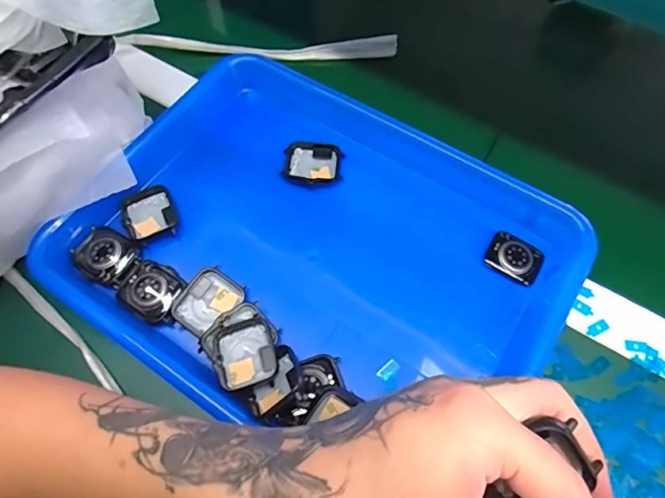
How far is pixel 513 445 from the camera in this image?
0.147 m

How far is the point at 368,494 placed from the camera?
14.3cm

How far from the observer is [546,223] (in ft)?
1.052

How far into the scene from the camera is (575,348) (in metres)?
0.303

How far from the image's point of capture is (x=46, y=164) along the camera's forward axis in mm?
298

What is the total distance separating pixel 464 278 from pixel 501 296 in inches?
1.10

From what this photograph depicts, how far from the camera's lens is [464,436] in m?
0.146

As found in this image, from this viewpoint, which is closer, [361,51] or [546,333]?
[546,333]

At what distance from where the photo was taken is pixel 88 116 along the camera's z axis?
31.1 cm

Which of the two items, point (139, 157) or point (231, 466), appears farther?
point (139, 157)

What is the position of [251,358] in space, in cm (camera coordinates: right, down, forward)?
(-5.2, 7.1, 28.9)

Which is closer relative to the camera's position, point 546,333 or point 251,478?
point 251,478

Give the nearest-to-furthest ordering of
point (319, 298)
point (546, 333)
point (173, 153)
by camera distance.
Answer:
point (546, 333), point (319, 298), point (173, 153)

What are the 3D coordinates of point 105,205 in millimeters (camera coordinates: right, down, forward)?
(-169, -32, 331)

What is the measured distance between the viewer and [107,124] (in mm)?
333

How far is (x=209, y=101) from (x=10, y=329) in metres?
0.229

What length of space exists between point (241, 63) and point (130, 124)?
10.5cm

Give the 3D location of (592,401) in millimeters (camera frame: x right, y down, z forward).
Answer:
(168, 99, 287)

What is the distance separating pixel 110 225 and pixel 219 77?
0.153 meters

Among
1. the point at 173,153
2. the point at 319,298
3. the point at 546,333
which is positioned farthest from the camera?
the point at 173,153

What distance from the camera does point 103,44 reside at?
269 millimetres

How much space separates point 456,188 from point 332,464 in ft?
0.786

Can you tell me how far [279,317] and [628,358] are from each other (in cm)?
23.8
